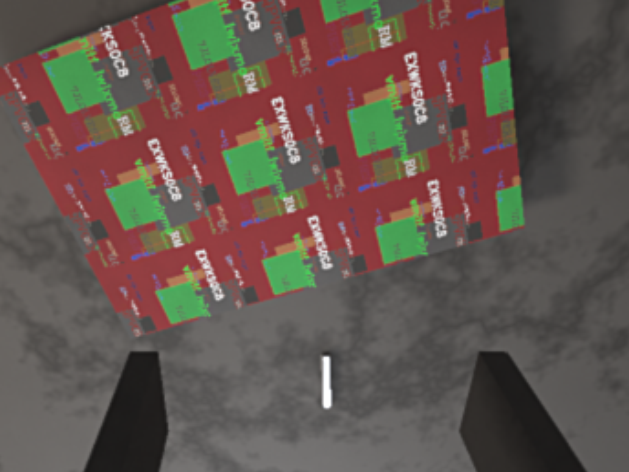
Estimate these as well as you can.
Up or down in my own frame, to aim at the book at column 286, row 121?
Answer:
up
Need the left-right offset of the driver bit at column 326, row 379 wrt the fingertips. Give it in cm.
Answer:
2.7 right
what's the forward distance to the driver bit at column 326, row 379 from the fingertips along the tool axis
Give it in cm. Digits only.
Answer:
16.4
